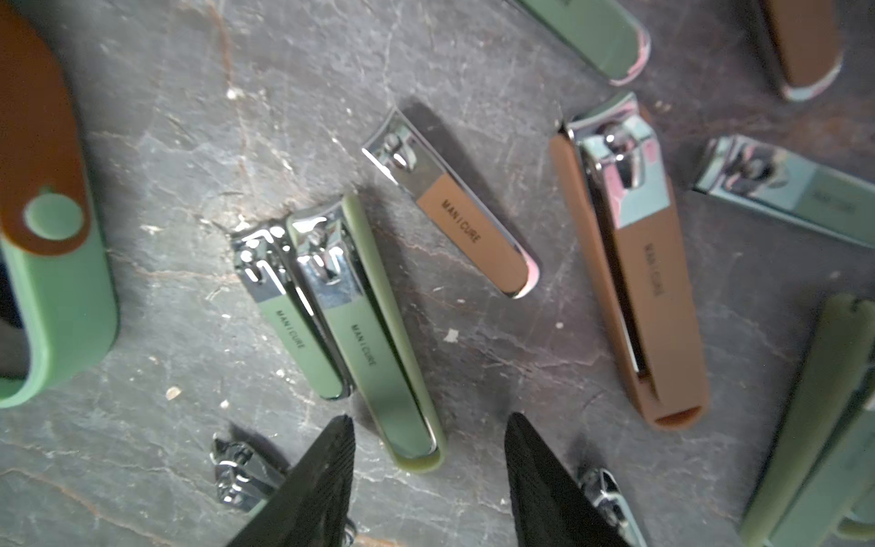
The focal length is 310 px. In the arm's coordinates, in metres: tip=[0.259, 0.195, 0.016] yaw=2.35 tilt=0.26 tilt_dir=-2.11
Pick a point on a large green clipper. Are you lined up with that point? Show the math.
Large green clipper: pixel (378, 341)
Going straight down, the gripper lands at: (433, 429)
Offset right in the picture ≈ -0.016 m
Offset up in the picture ≈ 0.030 m
Picture right, in the arm's axes = (cos(yaw), sin(yaw)) = (cos(2.35), sin(2.35)) = (-0.703, 0.711)
Picture up, in the arm's axes = (-sin(yaw), cos(yaw)) = (-0.711, -0.703)
Move = offset right · picture right + offset up · picture up = -0.016 · (-0.703, 0.711) + 0.030 · (-0.711, -0.703) = (-0.010, -0.032) m
Target = tip + move = (0.259, 0.195) + (-0.010, -0.032) = (0.249, 0.163) m
Distance to move = √((-0.010)² + (-0.032)²) = 0.034 m
Lined up (within 0.02 m)? 0.034 ≥ 0.02, so no
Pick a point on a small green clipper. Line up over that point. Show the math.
Small green clipper: pixel (288, 308)
Going straight down, the gripper lands at: (433, 429)
Offset right in the picture ≈ -0.043 m
Offset up in the picture ≈ 0.039 m
Picture right, in the arm's axes = (cos(yaw), sin(yaw)) = (cos(2.35), sin(2.35)) = (-0.703, 0.711)
Picture up, in the arm's axes = (-sin(yaw), cos(yaw)) = (-0.711, -0.703)
Move = offset right · picture right + offset up · picture up = -0.043 · (-0.703, 0.711) + 0.039 · (-0.711, -0.703) = (0.002, -0.058) m
Target = tip + move = (0.259, 0.195) + (0.002, -0.058) = (0.261, 0.137) m
Distance to move = √(0.002² + (-0.058)²) = 0.058 m
Lined up before moving (within 0.02 m)? 0.058 ≥ 0.02, so no
